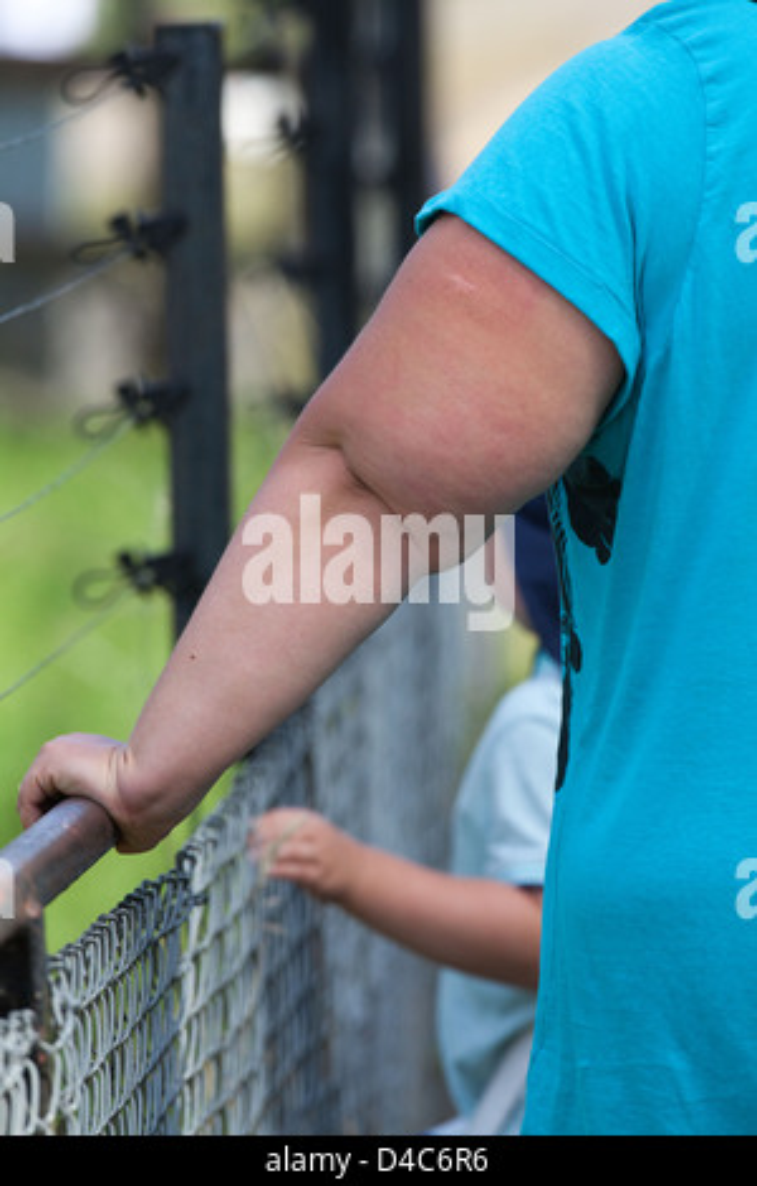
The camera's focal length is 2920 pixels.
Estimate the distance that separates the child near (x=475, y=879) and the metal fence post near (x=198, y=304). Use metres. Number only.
0.54

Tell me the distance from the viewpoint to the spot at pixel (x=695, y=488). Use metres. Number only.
1.61

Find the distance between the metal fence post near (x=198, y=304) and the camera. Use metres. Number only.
2.46

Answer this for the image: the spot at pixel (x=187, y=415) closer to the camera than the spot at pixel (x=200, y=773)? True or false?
False

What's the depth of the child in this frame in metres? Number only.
2.37

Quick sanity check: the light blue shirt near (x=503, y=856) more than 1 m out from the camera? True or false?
True

